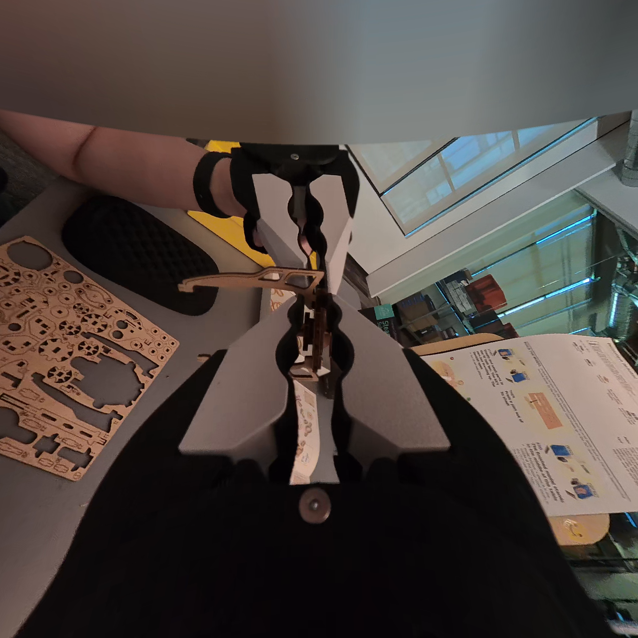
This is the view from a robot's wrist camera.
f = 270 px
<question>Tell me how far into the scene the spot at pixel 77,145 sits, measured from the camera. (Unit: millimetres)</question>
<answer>Around 286 millimetres.</answer>
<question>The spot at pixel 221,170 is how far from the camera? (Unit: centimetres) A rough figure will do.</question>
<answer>27 centimetres or so.</answer>
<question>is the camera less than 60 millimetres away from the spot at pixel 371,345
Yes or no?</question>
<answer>No</answer>
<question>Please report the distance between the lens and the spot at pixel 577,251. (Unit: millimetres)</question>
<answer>Depth: 3991 millimetres.</answer>
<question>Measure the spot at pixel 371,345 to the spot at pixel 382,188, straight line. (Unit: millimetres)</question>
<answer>They're about 3393 millimetres apart.</answer>
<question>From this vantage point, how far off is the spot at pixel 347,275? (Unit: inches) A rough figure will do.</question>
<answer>It's about 131 inches away.</answer>
